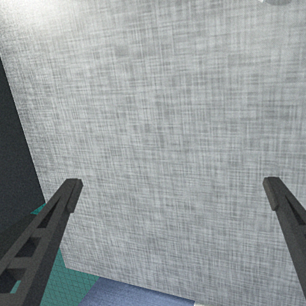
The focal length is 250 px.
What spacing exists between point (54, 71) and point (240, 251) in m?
0.312

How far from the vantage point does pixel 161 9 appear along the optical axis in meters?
0.236

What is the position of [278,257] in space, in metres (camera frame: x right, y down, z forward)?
(0.145, 0.121, 0.276)

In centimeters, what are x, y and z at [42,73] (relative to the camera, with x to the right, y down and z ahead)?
(-13.3, -9.8, 32.3)

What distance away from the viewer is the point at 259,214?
10.52 inches

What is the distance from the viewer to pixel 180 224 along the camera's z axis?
0.319 m

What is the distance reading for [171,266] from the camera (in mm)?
352

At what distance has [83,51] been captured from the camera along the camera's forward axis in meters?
0.288

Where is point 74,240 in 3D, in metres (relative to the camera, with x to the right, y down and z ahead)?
(-0.124, 0.142, 0.422)

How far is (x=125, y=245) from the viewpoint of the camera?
37.5 cm

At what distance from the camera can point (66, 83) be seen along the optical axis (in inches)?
12.36

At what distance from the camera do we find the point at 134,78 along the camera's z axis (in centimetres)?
27.3

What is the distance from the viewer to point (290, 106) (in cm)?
21.6
